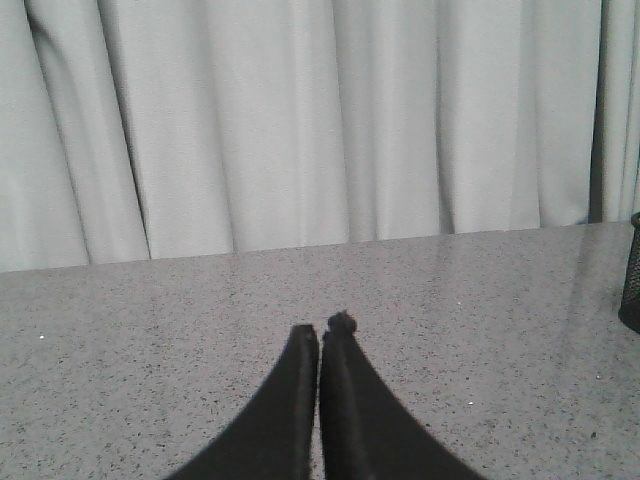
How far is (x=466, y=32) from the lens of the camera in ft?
2.072

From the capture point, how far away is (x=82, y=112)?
57.8cm

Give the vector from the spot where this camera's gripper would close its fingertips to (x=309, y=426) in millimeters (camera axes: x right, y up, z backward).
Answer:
(-1, 2, 41)

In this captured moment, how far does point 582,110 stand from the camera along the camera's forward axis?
0.717 meters

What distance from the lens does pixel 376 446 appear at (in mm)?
68

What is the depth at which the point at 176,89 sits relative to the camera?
1.909 feet

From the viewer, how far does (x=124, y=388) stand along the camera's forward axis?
1.283 ft

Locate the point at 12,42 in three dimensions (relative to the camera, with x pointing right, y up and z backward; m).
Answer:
(-0.333, 0.192, -0.538)

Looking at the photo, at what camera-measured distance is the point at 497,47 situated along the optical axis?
0.633m

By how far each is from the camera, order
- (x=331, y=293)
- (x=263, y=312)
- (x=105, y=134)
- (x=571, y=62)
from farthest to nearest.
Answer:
1. (x=571, y=62)
2. (x=105, y=134)
3. (x=331, y=293)
4. (x=263, y=312)

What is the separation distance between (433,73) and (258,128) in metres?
0.240

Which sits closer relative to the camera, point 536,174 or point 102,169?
point 102,169

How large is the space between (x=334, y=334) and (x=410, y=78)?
0.569m

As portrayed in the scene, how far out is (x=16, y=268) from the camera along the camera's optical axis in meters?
0.617

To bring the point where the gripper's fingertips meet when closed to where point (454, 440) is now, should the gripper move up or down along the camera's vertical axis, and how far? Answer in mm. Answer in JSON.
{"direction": "down", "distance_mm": 113}

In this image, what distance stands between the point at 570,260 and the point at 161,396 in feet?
1.601

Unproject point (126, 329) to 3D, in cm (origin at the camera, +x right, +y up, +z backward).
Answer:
(-18.7, -10.5, -47.8)

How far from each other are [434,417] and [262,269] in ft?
0.993

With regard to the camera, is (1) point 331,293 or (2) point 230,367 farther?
(1) point 331,293

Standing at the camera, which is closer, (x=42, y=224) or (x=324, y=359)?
(x=324, y=359)

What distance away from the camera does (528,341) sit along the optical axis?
439 millimetres

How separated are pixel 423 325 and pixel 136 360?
260mm

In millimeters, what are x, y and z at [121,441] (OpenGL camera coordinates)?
(-135, -150, -337)

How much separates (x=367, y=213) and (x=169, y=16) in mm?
348

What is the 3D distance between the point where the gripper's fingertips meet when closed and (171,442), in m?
0.267

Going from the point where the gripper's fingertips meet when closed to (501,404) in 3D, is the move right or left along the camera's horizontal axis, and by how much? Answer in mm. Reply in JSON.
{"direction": "right", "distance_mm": 132}

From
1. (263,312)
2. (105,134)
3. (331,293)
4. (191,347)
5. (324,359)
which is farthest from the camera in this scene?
(105,134)
